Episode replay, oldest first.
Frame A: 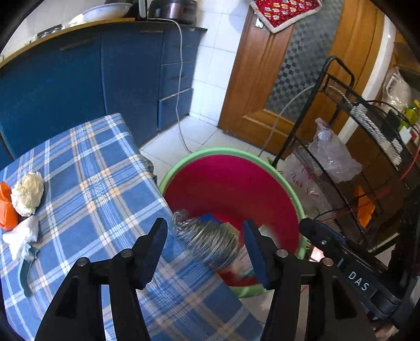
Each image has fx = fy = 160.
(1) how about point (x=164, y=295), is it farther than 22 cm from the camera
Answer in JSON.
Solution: {"estimate": false}
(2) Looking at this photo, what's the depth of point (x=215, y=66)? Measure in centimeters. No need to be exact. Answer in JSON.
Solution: {"estimate_cm": 96}
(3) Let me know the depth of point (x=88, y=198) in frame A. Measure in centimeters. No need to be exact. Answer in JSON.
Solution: {"estimate_cm": 17}
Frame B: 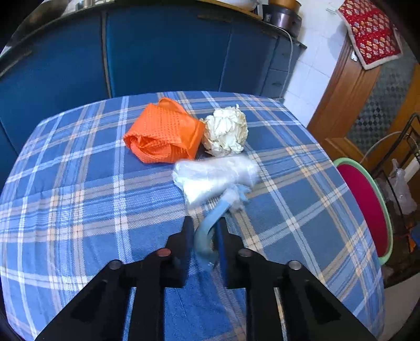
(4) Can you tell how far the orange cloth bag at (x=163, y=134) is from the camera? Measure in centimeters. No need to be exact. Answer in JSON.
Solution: {"estimate_cm": 13}
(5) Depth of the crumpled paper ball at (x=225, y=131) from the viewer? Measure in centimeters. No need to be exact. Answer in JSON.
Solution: {"estimate_cm": 14}
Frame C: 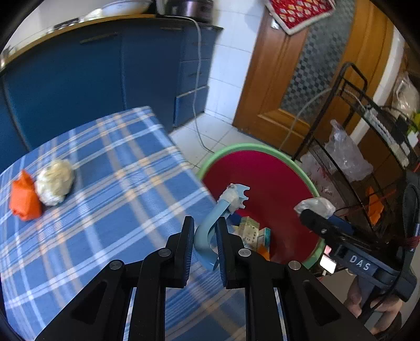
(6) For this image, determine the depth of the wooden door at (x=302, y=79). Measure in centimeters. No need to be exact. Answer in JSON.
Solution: {"estimate_cm": 74}
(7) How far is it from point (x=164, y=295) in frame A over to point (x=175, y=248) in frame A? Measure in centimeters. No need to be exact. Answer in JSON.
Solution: {"estimate_cm": 5}
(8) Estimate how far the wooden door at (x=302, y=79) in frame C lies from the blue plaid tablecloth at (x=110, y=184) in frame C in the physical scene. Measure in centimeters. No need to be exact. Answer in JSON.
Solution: {"estimate_cm": 112}
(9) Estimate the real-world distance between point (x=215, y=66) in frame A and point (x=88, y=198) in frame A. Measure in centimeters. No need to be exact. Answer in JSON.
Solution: {"estimate_cm": 117}
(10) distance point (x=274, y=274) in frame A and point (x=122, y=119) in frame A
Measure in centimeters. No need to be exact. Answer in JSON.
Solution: {"estimate_cm": 34}
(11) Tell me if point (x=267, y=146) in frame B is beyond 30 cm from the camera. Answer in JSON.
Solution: {"estimate": false}
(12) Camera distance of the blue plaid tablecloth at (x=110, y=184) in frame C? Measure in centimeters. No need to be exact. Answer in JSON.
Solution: {"estimate_cm": 19}
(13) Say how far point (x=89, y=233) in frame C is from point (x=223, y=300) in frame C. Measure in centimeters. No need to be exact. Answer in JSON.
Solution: {"estimate_cm": 16}
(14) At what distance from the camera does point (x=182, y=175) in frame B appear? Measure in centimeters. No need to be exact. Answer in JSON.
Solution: {"estimate_cm": 13}
